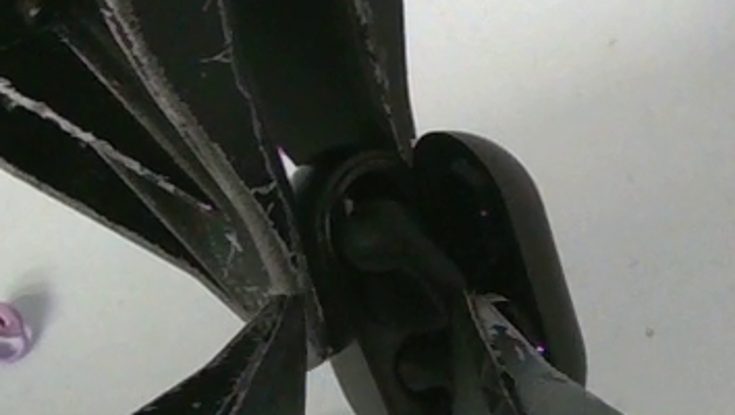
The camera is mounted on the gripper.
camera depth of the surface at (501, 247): 152 millimetres
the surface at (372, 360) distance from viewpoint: 162 millimetres
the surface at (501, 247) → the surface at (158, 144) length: 61 millimetres
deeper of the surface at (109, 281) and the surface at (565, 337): the surface at (109, 281)
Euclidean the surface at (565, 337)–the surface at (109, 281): 301 millimetres
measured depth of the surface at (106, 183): 165 millimetres
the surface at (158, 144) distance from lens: 153 millimetres
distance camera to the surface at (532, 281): 151 millimetres
